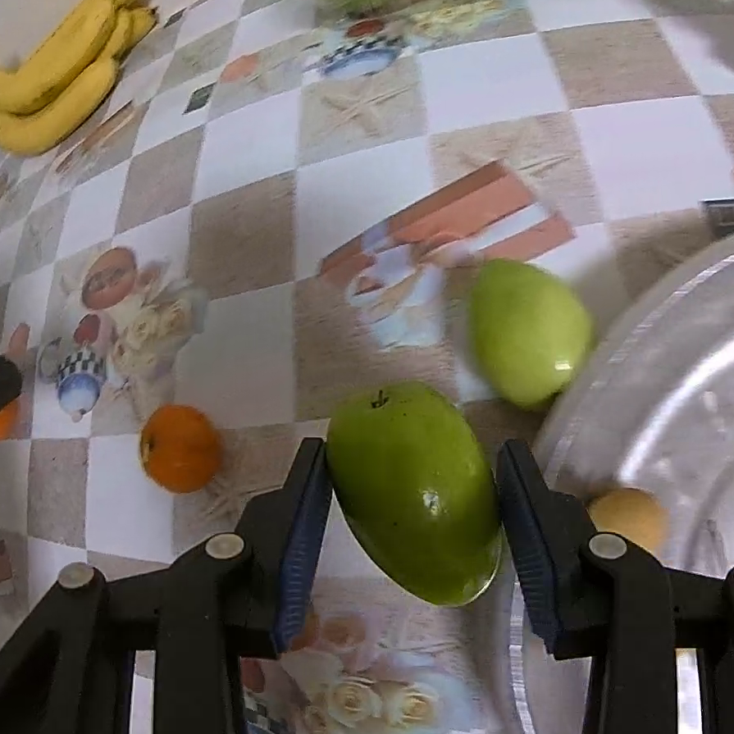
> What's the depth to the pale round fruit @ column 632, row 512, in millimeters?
It's about 130 millimeters away.
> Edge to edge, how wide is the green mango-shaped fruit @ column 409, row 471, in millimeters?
roughly 34 millimeters
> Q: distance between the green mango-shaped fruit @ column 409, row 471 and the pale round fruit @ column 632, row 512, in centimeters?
~7.5 centimeters
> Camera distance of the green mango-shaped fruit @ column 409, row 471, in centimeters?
The camera is 10.1 centimeters from the green mango-shaped fruit @ column 409, row 471.
